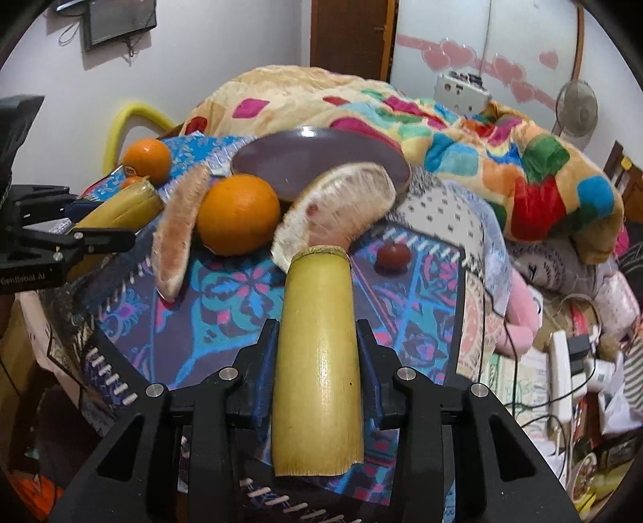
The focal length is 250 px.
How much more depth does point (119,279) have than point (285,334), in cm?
That's about 5.1 cm.
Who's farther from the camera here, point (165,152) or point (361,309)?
point (165,152)
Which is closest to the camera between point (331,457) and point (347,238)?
It looks like point (331,457) is nearer.
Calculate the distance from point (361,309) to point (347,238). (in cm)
4.9 cm
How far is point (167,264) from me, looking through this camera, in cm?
It's roughly 14.5 cm from the lens.
